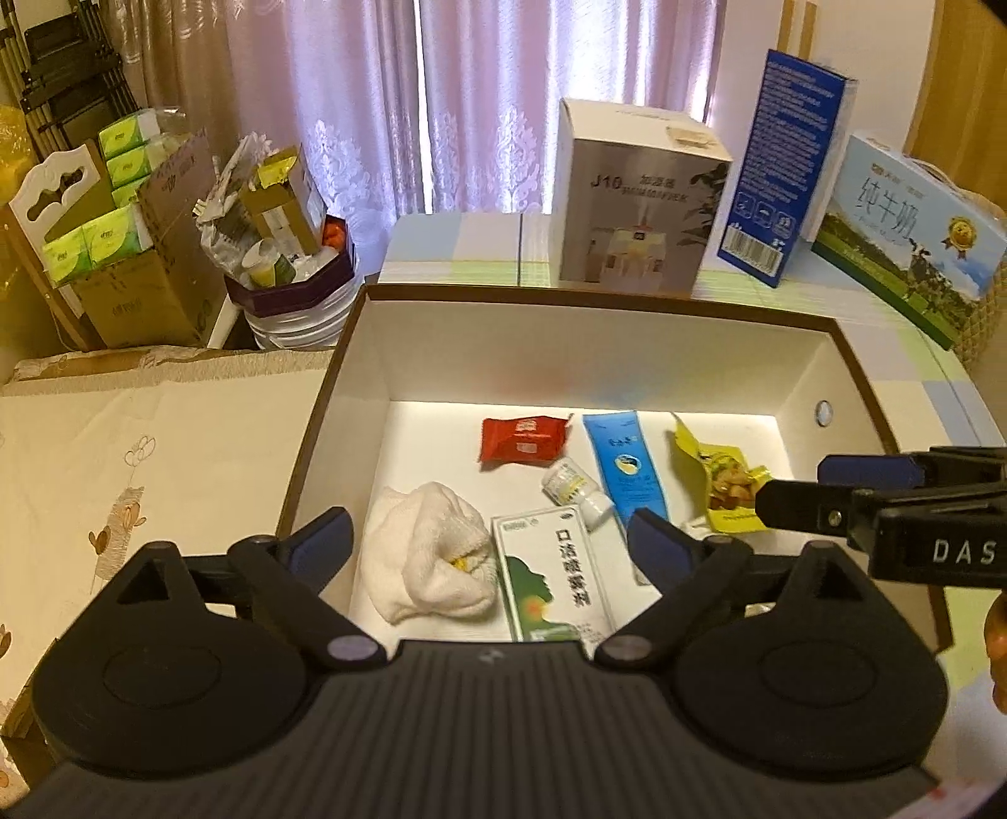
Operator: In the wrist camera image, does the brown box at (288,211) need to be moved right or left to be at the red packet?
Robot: right
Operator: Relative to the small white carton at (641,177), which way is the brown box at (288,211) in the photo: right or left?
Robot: left
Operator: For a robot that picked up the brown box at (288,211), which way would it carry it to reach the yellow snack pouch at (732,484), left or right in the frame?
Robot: right
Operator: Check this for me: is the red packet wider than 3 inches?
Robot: No
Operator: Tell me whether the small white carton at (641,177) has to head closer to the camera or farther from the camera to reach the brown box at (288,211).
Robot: farther
